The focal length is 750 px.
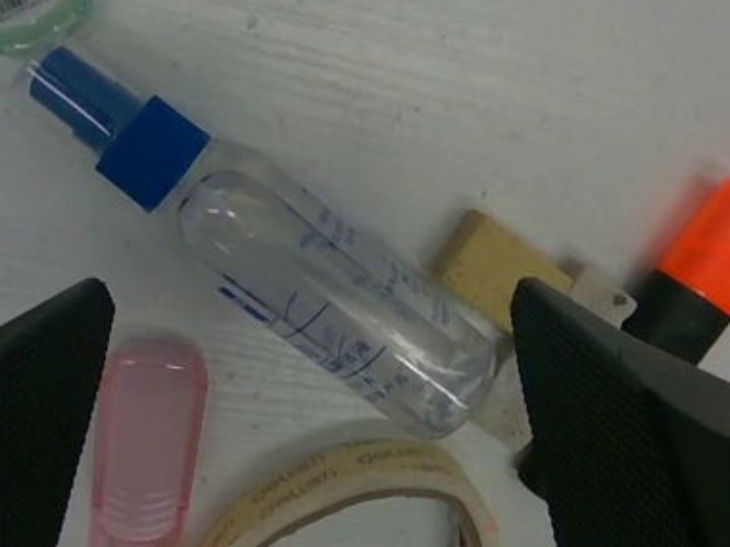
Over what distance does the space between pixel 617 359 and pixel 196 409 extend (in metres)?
0.12

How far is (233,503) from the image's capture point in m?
0.21

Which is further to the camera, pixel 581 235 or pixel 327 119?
pixel 581 235

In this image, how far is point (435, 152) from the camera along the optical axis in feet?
0.66

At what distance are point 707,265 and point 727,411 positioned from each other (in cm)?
13.6

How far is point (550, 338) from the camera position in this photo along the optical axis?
0.419ft

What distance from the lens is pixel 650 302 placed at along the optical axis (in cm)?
21.3

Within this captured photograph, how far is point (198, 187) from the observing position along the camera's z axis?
0.582ft

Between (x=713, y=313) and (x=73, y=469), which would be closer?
(x=73, y=469)

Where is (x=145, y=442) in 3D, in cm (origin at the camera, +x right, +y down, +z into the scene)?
(-5.6, 4.2, 19.1)

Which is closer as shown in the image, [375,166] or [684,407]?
[684,407]

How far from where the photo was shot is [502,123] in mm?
202

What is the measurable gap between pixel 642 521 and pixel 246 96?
13.5 centimetres

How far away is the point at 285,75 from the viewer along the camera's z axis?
0.19 metres

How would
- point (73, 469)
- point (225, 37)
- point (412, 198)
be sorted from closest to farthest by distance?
point (73, 469) → point (225, 37) → point (412, 198)

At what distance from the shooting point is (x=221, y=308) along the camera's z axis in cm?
19.8

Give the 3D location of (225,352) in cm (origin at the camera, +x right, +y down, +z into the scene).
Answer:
(-3.7, 2.1, 20.1)

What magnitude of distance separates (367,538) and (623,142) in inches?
5.33

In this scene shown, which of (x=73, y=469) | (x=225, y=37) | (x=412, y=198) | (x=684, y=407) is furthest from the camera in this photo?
(x=412, y=198)

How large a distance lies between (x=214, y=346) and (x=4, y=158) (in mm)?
71

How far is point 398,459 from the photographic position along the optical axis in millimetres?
211

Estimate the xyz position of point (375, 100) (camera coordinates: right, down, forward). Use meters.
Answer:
(0.003, -0.045, 0.193)

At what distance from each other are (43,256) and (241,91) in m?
0.07
